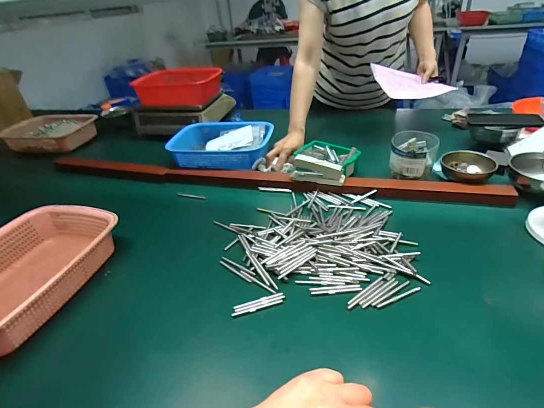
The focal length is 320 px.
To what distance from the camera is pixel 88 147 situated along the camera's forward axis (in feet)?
3.936

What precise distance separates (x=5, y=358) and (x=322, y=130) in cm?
113.2

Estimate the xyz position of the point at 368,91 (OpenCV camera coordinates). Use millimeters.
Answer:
(343, -401, 1131)

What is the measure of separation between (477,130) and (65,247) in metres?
1.046

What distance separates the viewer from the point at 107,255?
0.589 meters

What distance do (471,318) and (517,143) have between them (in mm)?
579

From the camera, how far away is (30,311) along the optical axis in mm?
451

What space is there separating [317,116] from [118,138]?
80.6 cm

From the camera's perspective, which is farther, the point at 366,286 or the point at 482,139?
the point at 482,139

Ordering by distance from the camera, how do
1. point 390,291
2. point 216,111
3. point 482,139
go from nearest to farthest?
point 390,291, point 482,139, point 216,111

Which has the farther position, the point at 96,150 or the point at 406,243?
the point at 96,150

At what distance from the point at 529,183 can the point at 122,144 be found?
133.6 cm

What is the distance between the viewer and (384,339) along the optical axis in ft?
1.405

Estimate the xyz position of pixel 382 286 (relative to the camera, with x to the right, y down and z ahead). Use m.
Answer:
(0.171, 0.128, 0.492)

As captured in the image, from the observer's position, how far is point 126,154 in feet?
4.408

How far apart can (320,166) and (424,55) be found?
67.1cm

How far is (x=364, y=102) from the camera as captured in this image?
118.3 centimetres

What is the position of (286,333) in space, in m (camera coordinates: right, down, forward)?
(0.021, 0.181, 0.444)

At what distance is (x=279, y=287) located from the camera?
50.9cm

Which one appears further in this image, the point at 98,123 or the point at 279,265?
the point at 98,123

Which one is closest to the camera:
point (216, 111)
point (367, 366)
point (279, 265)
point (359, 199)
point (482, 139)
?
point (367, 366)

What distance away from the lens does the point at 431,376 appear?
392mm

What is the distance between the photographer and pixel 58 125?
1.131m
